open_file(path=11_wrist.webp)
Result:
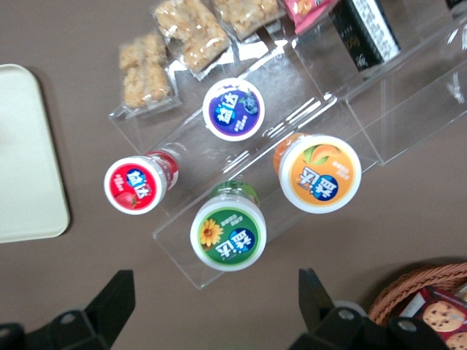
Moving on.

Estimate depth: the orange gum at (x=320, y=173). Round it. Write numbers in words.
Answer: nineteen centimetres
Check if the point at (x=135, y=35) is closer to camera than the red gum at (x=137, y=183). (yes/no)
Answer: no
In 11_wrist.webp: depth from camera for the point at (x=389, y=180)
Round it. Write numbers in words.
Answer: forty-two centimetres
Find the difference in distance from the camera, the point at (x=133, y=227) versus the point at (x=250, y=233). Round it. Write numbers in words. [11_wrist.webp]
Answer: twenty-five centimetres
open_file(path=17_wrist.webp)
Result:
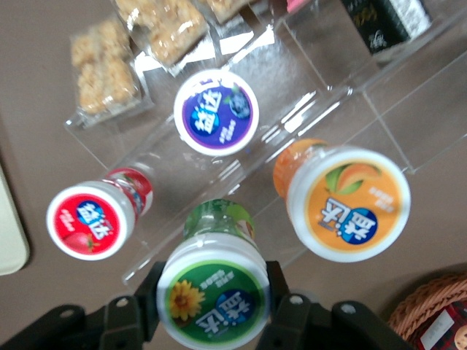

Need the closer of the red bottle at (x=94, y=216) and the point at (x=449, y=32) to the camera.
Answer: the red bottle at (x=94, y=216)
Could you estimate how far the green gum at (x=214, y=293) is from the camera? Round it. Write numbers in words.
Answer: thirteen centimetres
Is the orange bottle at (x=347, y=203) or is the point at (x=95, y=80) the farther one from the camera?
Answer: the point at (x=95, y=80)
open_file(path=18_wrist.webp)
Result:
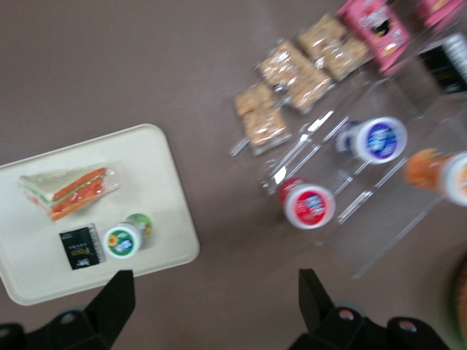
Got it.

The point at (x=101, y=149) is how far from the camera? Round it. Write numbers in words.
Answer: fifty-one centimetres
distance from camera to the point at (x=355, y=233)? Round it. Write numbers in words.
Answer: fifty-three centimetres
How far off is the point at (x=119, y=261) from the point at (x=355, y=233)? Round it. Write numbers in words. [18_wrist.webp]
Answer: forty-five centimetres
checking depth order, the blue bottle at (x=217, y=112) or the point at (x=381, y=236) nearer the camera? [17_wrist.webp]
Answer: the point at (x=381, y=236)
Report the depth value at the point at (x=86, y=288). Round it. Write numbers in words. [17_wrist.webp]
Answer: thirty-nine centimetres
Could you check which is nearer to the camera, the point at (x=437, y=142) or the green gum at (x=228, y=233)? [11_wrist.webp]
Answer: the green gum at (x=228, y=233)
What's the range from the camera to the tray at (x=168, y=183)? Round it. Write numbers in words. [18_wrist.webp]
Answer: fifty-two centimetres
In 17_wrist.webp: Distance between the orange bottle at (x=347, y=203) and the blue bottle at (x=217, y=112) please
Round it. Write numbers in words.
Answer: ten centimetres
